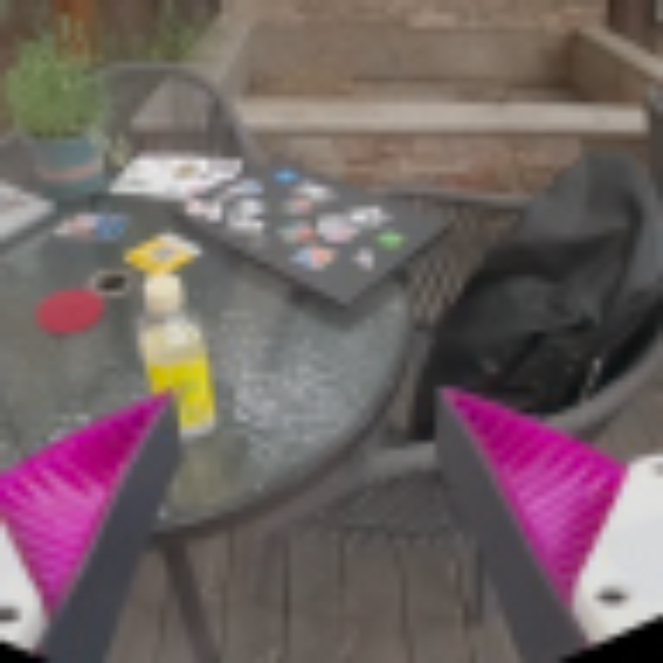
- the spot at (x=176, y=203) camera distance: 0.96 m
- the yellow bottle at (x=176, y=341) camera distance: 0.52 m
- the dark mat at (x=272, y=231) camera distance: 0.85 m
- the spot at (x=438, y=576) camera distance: 1.13 m
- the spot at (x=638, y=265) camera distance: 0.60 m
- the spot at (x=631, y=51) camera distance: 2.95 m
